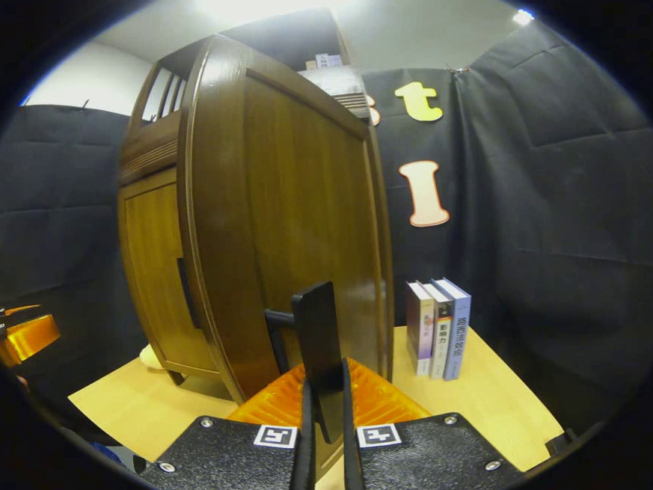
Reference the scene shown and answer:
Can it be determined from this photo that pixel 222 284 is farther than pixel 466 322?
No

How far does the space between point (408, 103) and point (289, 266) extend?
1157mm

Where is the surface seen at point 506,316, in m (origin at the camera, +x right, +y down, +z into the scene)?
(0.658, 0.289, 0.655)

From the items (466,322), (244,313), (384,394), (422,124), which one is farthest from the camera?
(422,124)

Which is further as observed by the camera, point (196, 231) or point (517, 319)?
point (517, 319)

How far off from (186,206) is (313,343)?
0.311 ft

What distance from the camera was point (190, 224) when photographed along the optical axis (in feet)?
0.325

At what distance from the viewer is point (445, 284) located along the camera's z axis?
19.55 inches

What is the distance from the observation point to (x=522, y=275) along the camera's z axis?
1.972ft

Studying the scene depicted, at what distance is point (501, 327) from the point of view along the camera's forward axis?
672mm

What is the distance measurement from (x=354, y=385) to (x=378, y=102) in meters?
1.230

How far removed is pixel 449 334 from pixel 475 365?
0.185m

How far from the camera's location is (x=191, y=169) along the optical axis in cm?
9.8

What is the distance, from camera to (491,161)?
0.702 meters

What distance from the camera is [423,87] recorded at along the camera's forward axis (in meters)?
0.865

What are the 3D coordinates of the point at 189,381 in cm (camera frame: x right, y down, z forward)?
(-38.9, 43.1, 48.8)

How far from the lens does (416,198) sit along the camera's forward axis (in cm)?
94.3

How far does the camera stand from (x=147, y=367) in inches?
20.60

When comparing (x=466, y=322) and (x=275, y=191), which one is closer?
(x=275, y=191)

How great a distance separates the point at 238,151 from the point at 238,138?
1.0cm

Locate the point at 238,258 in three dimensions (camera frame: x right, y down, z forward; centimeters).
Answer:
(-4.7, 0.8, 12.1)

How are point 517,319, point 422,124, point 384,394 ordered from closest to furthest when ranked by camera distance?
point 384,394
point 517,319
point 422,124
